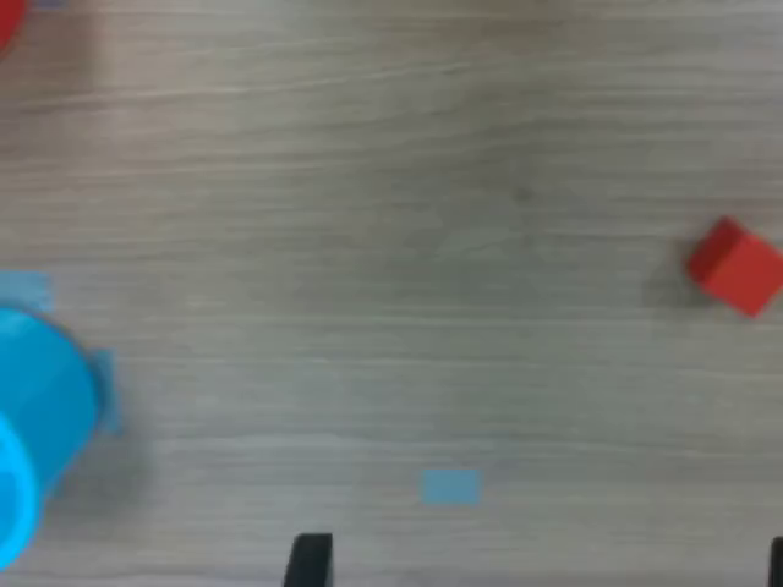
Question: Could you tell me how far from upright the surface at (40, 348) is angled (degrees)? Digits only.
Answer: 4

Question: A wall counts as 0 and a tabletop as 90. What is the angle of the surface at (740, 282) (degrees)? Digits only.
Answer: 90

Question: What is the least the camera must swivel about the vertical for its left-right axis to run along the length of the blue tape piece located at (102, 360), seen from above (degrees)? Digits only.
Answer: 89

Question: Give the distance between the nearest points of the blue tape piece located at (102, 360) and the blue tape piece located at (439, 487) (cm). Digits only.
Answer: 14.3

